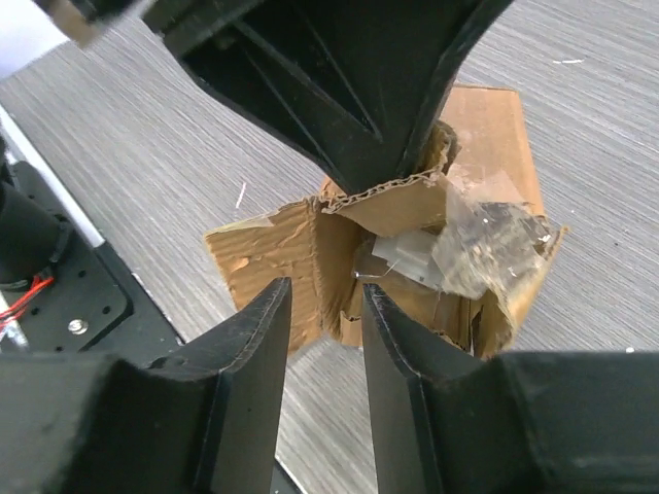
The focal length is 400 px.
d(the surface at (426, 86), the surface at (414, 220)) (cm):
5.1
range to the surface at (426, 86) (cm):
8.7
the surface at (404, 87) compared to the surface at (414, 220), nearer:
surface at (404, 87)
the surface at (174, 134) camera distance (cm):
35.9
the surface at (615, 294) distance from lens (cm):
24.8
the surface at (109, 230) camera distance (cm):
32.3
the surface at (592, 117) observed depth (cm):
30.7
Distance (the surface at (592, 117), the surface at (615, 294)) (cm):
14.4
